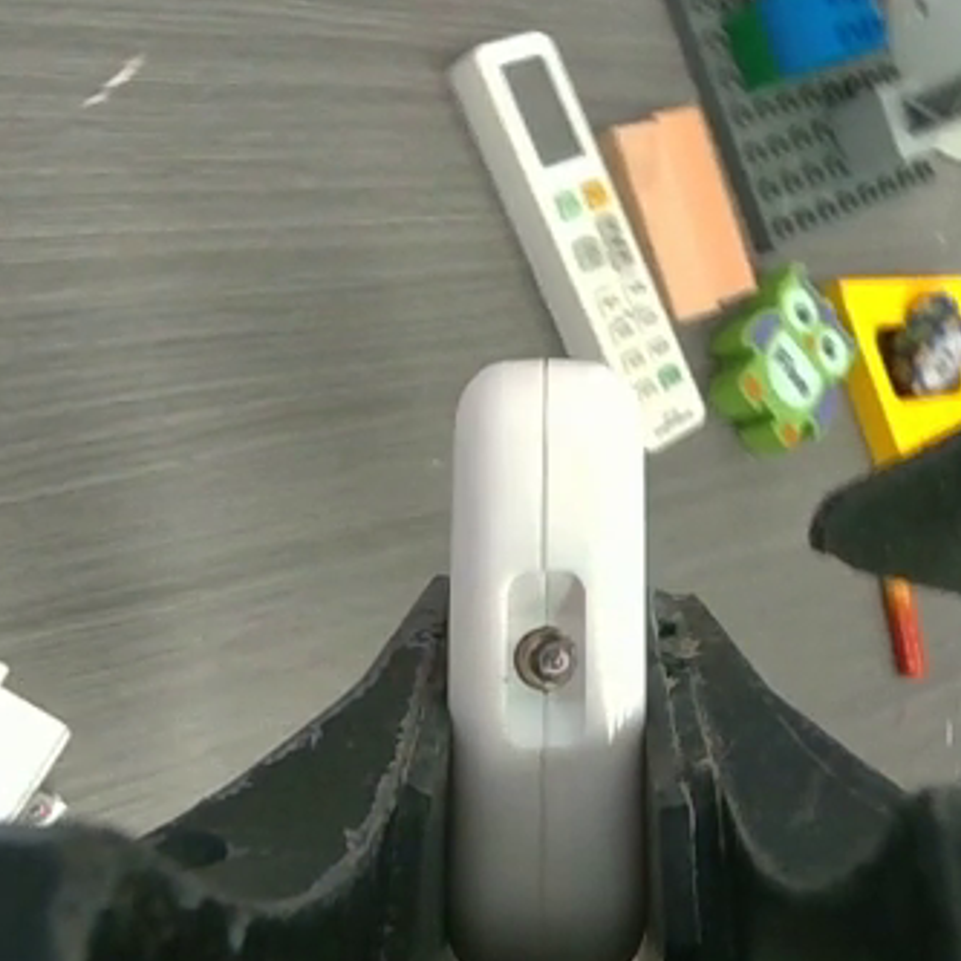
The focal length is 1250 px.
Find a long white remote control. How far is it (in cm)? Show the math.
Position in the image: (515, 88)
Endpoints: (493, 40), (666, 446)
Apparent size = √((666 − 493)² + (446 − 40)²) = 441 px
True size ≈ 15.1 cm
Distance from the camera = focal length × true size ÷ apparent size = 1250 × 15.1 ÷ 441 = 42.8 cm
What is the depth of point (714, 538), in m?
0.478
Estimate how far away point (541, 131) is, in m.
0.427
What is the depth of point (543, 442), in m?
0.107
